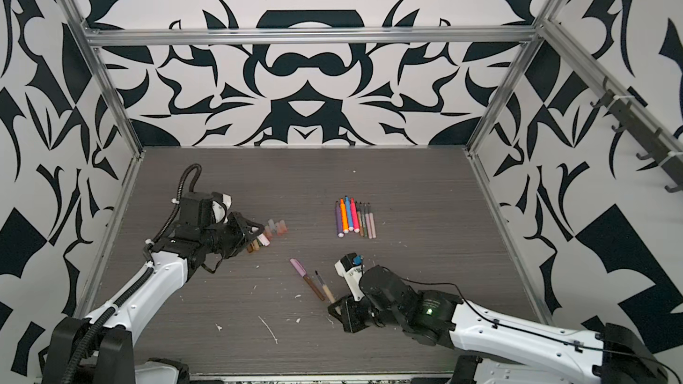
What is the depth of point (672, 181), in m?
0.595
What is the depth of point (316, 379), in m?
0.784
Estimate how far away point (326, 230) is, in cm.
103.0
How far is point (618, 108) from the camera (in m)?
0.695
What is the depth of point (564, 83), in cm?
87.2
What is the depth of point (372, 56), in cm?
101.8
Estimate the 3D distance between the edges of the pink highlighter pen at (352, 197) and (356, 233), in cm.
11.7
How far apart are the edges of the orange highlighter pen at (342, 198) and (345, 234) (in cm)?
11.3
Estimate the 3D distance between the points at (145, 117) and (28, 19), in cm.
42.6
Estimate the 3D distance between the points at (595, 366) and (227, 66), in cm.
100.0
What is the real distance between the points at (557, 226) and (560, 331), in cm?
51.9
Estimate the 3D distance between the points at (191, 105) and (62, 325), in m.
0.839
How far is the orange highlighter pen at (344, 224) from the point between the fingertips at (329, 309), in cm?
29.3
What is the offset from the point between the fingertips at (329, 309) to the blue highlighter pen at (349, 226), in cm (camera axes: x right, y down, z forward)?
8.4, -15.6, 23.3
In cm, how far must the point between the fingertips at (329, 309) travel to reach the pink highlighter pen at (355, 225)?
29.7
